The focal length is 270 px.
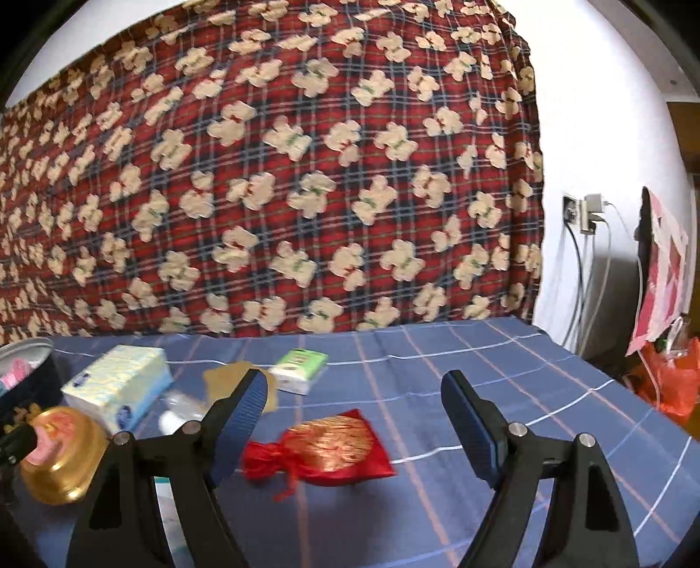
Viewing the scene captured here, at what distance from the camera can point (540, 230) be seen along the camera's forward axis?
0.456 meters

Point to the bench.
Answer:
(460, 363)

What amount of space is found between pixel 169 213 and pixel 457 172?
49.8cm

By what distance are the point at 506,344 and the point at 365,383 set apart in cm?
26.1

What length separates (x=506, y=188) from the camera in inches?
17.90

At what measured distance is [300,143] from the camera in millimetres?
367

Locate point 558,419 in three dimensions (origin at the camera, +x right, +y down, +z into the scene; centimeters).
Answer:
(22.8, 13.1, 21.1)

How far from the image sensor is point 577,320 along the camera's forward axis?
56.4 centimetres

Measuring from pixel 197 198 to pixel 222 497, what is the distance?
0.401 meters

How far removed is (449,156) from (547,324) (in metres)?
0.503

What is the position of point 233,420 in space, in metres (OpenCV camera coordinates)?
(-0.041, 0.041, 0.080)

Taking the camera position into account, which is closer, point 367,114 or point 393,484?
point 393,484

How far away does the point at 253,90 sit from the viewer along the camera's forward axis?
1.005ft

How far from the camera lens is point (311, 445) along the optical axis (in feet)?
0.595

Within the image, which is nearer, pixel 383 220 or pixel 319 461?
pixel 319 461

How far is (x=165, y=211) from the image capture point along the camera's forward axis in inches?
13.44

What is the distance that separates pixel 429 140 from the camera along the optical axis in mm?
403
